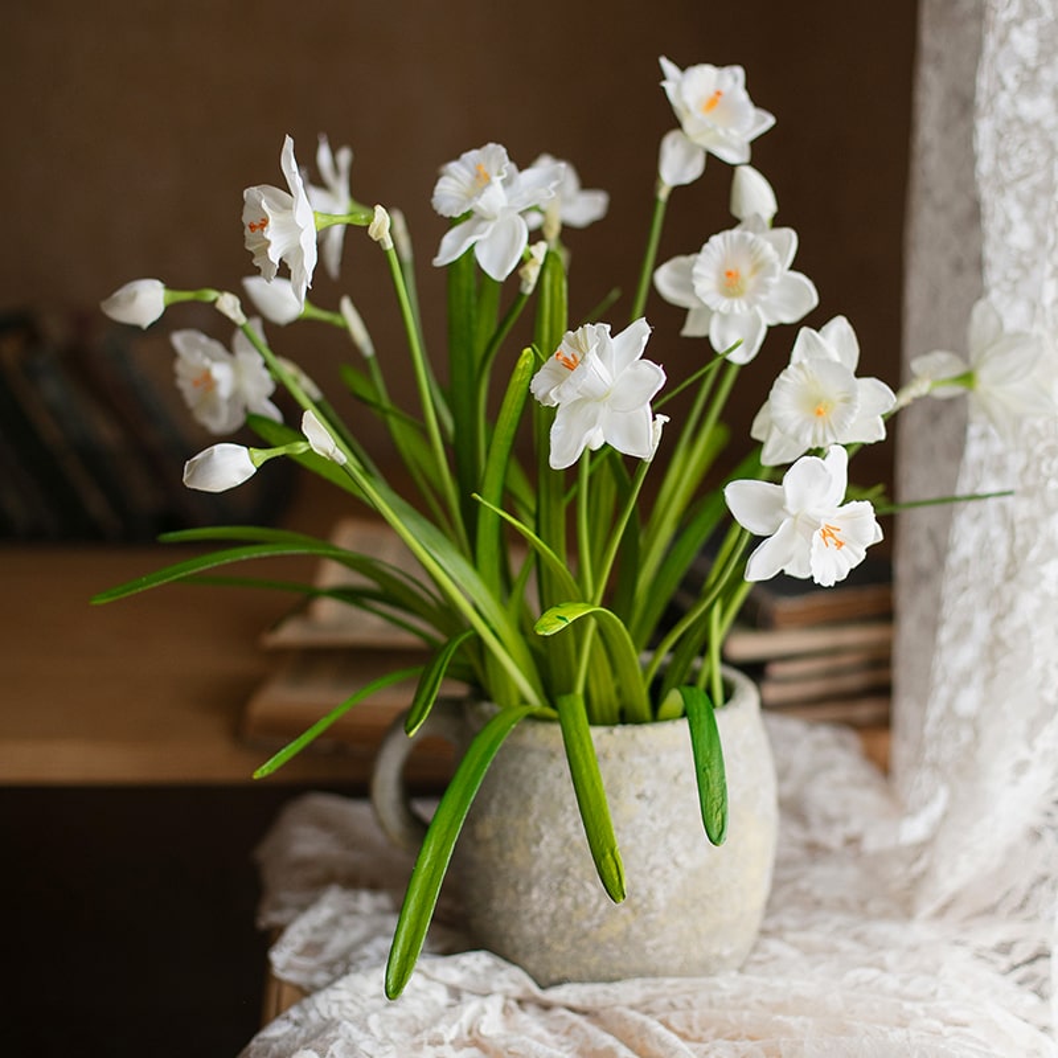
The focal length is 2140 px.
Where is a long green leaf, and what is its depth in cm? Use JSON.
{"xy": [442, 847], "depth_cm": 84.6}
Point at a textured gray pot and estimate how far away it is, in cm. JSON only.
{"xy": [655, 847], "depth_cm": 89.7}
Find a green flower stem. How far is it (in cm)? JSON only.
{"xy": [426, 398], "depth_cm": 90.0}
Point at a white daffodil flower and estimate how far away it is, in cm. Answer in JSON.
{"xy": [282, 226], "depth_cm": 82.6}
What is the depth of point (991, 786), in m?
0.978
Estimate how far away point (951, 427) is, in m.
1.095
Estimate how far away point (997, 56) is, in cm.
93.4
